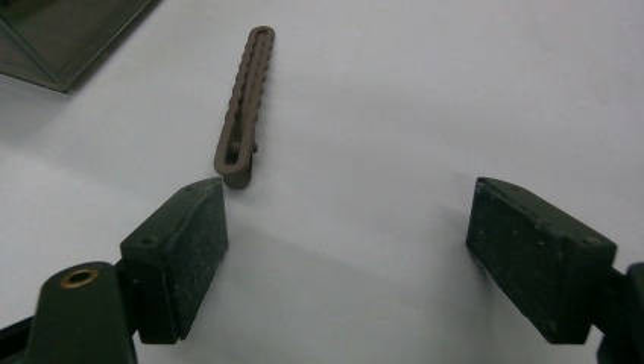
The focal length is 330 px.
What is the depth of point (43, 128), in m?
0.12
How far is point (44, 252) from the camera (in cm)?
10.1
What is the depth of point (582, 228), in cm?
6.2
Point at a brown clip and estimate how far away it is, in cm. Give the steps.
Position in the image: (243, 106)
Edge pixels: (229, 103), (259, 109)
Size in the image = √((259 − 229)² + (109 − 103)²) = 31 px
Actual size ≈ 1.1 cm
Depth = focal length × actual size / size in the image = 330 × 1.1 / 31 = 11.7 cm
